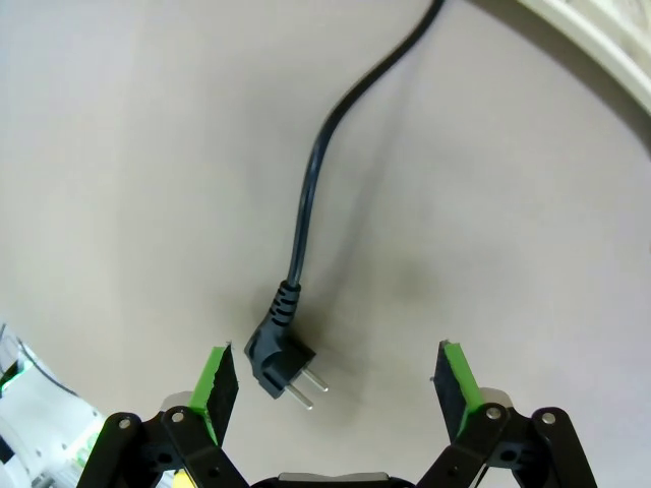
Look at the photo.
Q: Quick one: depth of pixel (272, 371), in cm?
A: ~19.6cm
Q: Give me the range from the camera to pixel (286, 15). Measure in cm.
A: ~18.4cm
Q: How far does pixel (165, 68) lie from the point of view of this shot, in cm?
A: ~19.8cm
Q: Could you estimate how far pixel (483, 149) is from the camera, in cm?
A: ~18.6cm
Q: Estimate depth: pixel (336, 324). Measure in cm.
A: ~21.6cm
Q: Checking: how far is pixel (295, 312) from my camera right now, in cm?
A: ~21.7cm
